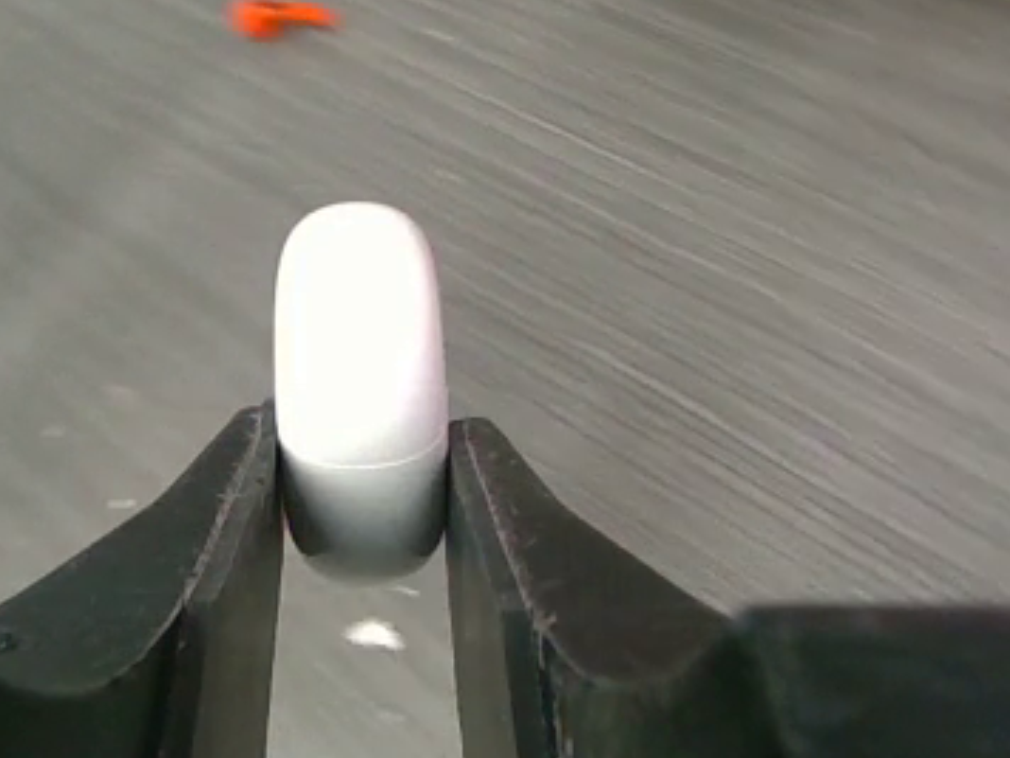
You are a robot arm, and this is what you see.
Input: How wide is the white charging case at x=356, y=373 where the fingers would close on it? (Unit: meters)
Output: The white charging case at x=356, y=373: about 0.021 m.
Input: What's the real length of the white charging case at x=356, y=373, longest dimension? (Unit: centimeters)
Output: Estimated 4.7 cm.
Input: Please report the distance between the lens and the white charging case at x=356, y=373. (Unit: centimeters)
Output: Its depth is about 13.0 cm.
